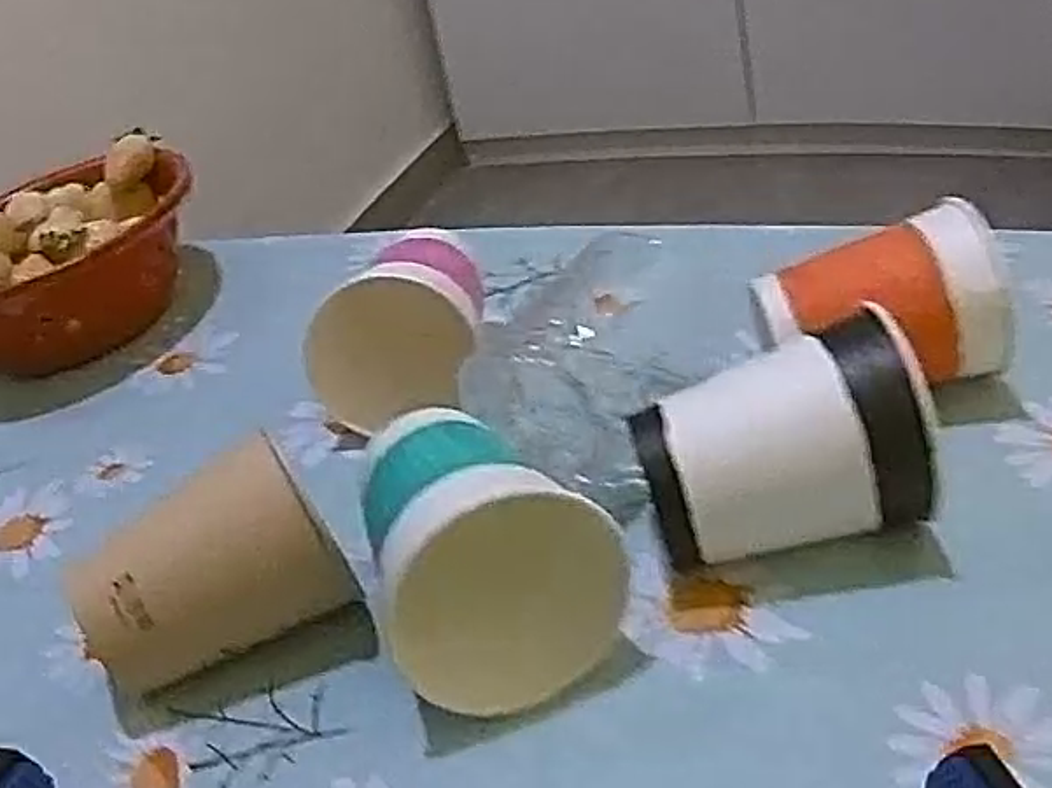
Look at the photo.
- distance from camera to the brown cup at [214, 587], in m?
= 0.335
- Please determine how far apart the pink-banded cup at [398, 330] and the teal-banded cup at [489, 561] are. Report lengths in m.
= 0.155
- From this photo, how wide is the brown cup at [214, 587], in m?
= 0.058
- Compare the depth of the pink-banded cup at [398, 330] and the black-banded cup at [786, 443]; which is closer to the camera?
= black-banded cup
